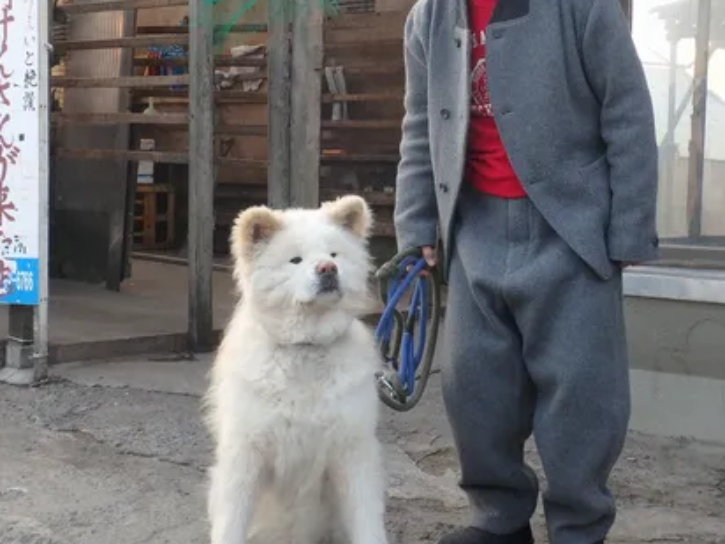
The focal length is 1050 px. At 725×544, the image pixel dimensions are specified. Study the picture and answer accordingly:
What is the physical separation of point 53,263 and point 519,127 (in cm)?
707

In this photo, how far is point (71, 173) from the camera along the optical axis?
9182mm

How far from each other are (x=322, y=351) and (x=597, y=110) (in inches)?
43.8

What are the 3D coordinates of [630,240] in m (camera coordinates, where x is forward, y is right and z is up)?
(3.04, 0.79, 0.09)

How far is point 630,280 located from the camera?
4.98 meters

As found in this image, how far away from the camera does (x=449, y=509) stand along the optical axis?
4095 millimetres

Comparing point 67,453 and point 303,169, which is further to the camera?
point 303,169

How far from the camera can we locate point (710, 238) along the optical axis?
16.4ft

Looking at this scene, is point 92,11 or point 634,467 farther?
point 92,11

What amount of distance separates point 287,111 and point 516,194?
443 centimetres

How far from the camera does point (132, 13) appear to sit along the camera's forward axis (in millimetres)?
8633

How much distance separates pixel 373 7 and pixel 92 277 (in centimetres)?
354

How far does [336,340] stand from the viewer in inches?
126

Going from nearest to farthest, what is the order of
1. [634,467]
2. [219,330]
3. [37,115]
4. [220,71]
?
[634,467] → [37,115] → [219,330] → [220,71]

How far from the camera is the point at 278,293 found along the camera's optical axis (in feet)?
10.2

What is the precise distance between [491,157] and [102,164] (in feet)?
20.2

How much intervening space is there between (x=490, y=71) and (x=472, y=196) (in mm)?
424

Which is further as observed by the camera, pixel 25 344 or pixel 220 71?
pixel 220 71

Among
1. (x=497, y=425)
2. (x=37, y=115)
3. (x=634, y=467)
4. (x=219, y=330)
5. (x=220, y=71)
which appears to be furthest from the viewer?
(x=220, y=71)

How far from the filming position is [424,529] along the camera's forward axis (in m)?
3.86

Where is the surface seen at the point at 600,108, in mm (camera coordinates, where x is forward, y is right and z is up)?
(3135, 724, 497)

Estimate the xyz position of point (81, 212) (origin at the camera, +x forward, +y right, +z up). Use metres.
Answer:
(9.11, -2.41, 0.52)

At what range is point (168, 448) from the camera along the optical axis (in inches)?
191
